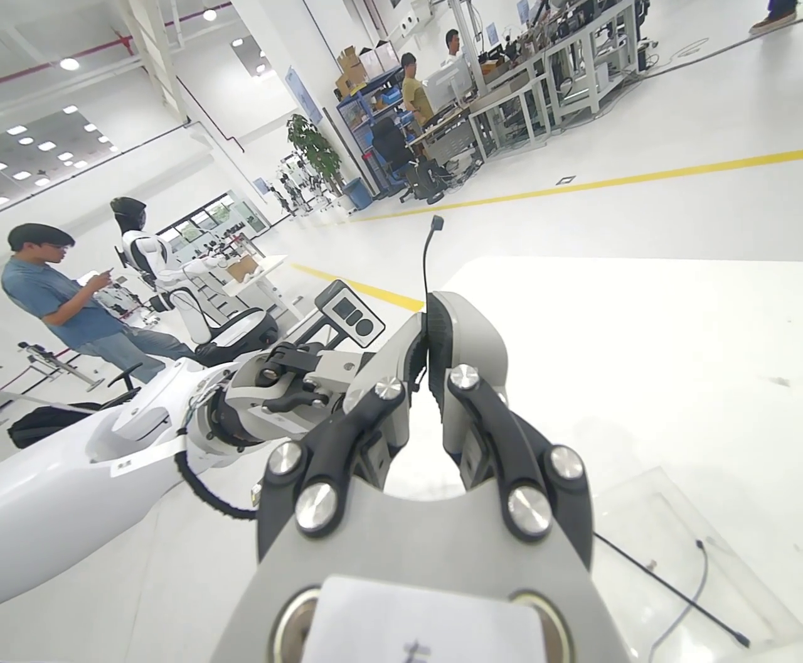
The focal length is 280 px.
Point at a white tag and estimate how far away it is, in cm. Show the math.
Position in the image: (364, 620)
Edge pixels: (313, 619), (539, 619)
Size in the image = 539 - 313 = 226 px
True size ≈ 3.5 cm
Distance = focal length · true size / size in the image = 280 · 3.5 / 226 = 4.3 cm
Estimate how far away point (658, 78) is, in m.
3.063
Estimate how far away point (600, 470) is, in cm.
27.1
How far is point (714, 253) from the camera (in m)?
1.198
